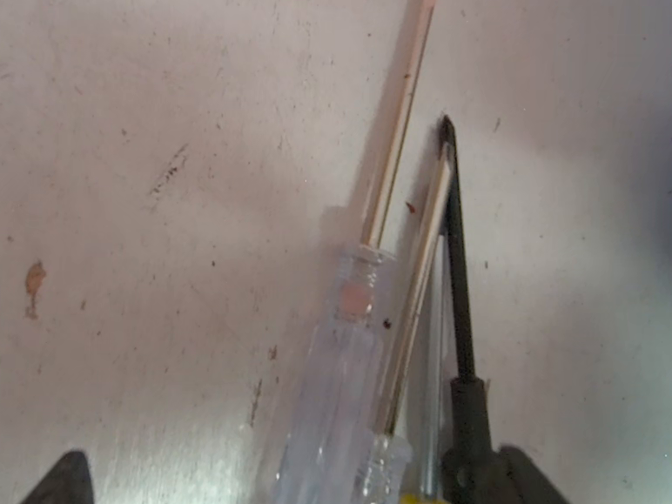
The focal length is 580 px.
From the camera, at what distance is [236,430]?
0.14 meters

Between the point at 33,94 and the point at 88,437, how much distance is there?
70 mm

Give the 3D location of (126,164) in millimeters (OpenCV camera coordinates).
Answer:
(-47, -19, 126)

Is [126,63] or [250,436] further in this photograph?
[250,436]

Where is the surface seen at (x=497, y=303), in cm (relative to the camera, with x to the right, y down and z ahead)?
(4.5, 1.2, 17.6)

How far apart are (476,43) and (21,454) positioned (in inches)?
5.86

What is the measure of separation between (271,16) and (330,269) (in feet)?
0.20

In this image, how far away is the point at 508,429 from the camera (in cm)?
18.0

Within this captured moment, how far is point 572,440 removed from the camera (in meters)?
0.19

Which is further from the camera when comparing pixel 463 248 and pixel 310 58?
pixel 463 248

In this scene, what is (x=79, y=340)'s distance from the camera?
4.94 inches

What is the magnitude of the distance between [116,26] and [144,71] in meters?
0.01

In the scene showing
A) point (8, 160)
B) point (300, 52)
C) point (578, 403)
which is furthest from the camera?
point (578, 403)

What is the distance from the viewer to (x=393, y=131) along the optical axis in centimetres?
15.4

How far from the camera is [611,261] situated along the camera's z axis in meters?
0.20

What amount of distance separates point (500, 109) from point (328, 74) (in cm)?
5.6

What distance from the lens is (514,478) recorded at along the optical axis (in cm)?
9.4

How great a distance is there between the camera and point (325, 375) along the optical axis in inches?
5.88

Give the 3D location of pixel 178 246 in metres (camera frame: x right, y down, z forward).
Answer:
(-0.037, -0.002, 0.133)

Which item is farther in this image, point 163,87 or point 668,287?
point 668,287

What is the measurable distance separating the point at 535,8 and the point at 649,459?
0.453 feet

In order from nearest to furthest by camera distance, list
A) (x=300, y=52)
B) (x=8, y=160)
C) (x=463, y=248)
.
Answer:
(x=8, y=160), (x=300, y=52), (x=463, y=248)

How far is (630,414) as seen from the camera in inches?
7.94
